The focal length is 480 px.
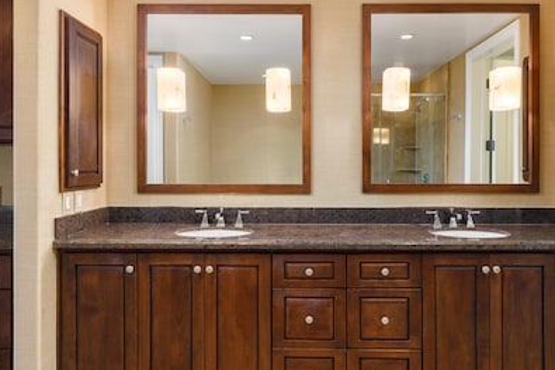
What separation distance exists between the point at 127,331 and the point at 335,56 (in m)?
1.95

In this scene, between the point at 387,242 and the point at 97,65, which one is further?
the point at 97,65

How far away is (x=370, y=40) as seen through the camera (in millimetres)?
2951

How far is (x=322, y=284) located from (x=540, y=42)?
2.02 metres

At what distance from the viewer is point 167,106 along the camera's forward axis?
302cm

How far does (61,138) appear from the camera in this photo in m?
2.51

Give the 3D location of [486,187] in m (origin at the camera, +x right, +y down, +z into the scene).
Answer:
(1.30, 0.02, 2.97)

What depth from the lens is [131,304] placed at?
98.4 inches

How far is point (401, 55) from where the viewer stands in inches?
116

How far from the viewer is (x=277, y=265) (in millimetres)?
2458

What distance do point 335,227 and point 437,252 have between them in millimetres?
703

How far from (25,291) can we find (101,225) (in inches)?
25.9

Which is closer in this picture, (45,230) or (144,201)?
(45,230)

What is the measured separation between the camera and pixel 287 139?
118 inches

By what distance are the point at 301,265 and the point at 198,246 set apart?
0.52 m

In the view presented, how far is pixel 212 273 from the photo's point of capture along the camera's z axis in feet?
8.11

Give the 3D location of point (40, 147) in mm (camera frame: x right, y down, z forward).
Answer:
(-1126, -183, 2340)

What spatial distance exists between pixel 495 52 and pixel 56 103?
8.34ft

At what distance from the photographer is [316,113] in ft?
9.85

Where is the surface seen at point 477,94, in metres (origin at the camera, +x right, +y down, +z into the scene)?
(1.23, -0.55, 2.91)

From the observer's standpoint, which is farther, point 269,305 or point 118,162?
point 118,162
